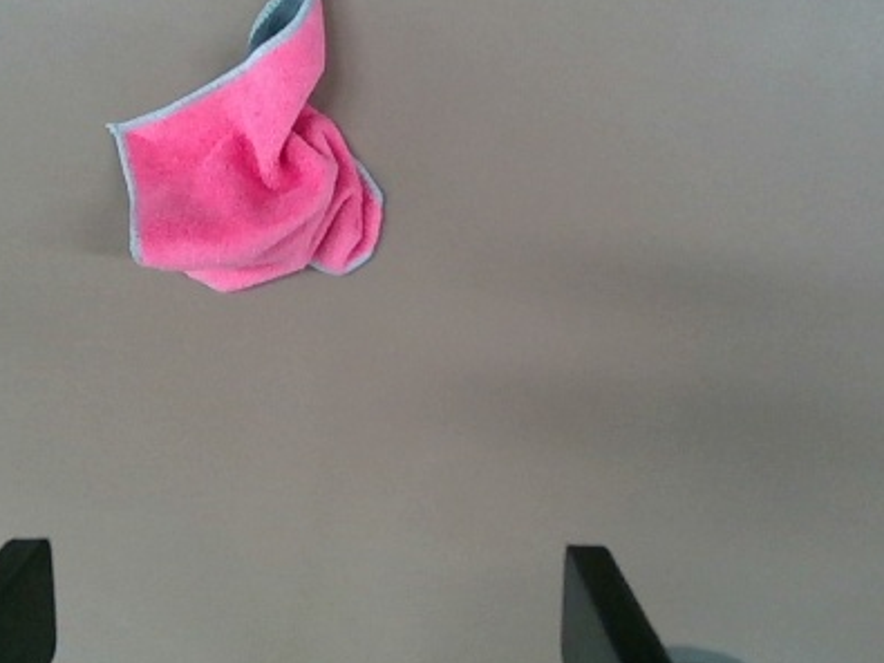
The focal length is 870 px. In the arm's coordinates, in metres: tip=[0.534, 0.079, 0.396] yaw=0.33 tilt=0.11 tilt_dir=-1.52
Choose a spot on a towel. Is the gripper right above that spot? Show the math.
Towel: at (247, 187)
Where the gripper would land: (369, 207)
Error right in the image ≈ -0.071 m
Error up in the image ≈ 0.019 m
Image right, in the arm's axes = (cos(yaw), sin(yaw)) = (cos(0.33), sin(0.33)) = (0.946, 0.324)
Image up, in the arm's axes = (-sin(yaw), cos(yaw)) = (-0.324, 0.946)
Move = error right * image right + error up * image up = -0.071 * (0.946, 0.324) + 0.019 * (-0.324, 0.946) = (-0.073, -0.005) m
Goal = tip + move = (0.534, 0.079) + (-0.073, -0.005) = (0.461, 0.074) m
Distance to move = sqrt((-0.073)^2 + (-0.005)^2) = 0.073 m
Lined up (within 0.02 m)? 0.073 >= 0.02, so no
